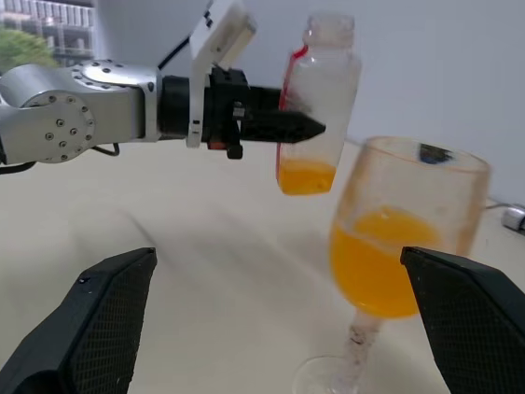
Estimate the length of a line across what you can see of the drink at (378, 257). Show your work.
True size ~ 5.5 cm
Edge pixels: (361, 308), (396, 208)
Apparent size = sqrt((396 - 361)**2 + (308 - 208)**2) = 106 px
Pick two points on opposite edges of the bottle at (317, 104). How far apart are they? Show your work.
True size ~ 5.8 cm
Edge pixels: (281, 96), (350, 112)
Apparent size = sqrt((350 - 281)**2 + (112 - 96)**2) = 71 px
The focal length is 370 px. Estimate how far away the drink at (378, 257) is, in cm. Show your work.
Depth = focal length * true size / apparent size = 370 * 5.5 / 106 = 19.2 cm
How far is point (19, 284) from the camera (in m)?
0.307
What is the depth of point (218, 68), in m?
0.261
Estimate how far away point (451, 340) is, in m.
0.081
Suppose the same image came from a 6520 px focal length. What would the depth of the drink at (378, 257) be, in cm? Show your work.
Depth = focal length * true size / apparent size = 6520 * 5.5 / 106 = 338.3 cm
